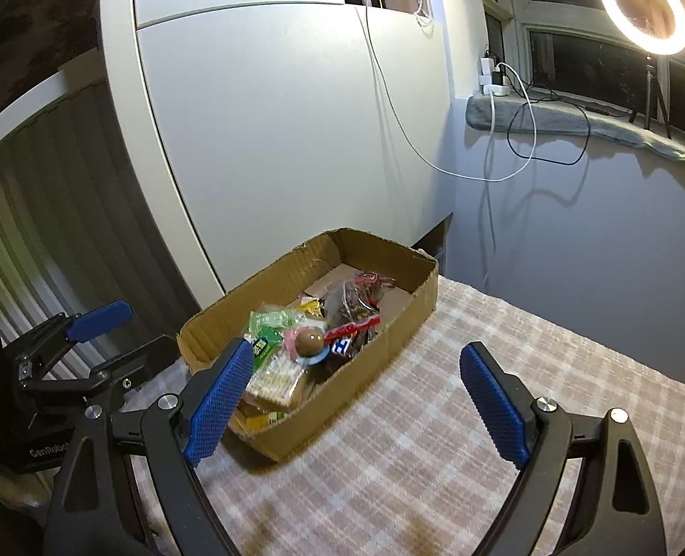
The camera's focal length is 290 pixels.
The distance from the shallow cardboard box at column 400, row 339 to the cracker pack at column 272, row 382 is 13.2 centimeters.
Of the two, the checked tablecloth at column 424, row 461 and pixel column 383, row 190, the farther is pixel column 383, row 190.
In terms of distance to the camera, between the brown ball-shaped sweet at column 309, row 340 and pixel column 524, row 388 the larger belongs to the brown ball-shaped sweet at column 309, row 340.
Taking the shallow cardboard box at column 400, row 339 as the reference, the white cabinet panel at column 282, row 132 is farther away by 5.9 centimeters.
